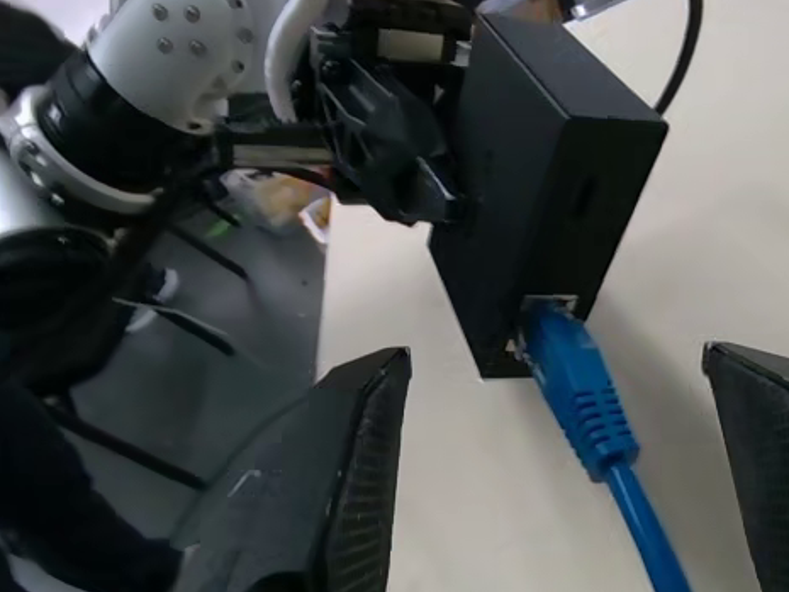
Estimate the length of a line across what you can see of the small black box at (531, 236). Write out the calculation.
Real span ≈ 7.2 cm
Endpoints: (496, 376), (580, 44)
Span in the image = √((580 - 496)² + (376 - 44)²) = 342 px
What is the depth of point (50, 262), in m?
0.269
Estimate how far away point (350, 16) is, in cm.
18.1
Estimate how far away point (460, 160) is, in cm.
14.8
